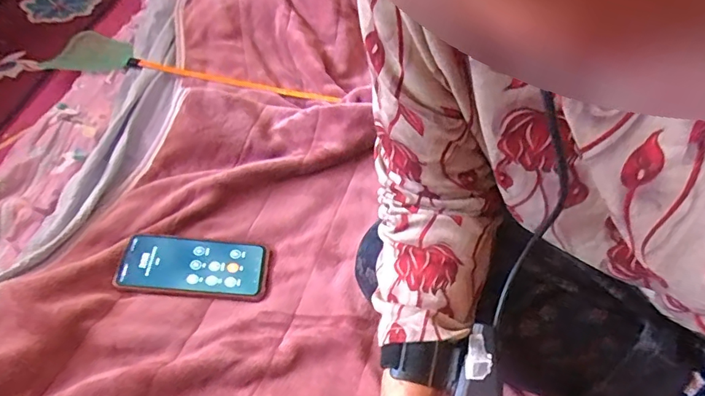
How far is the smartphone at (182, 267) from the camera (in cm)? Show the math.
Opposite edges: (120, 261), (266, 272)
Real span parallel to the image plane ≈ 17.1 cm
Apparent span = √((266 - 120)² + (272 - 261)²) = 146 px
Focal length ≈ 470 px
Depth = focal length · real span / apparent span = 470 · 17.1 / 146 = 55.0 cm
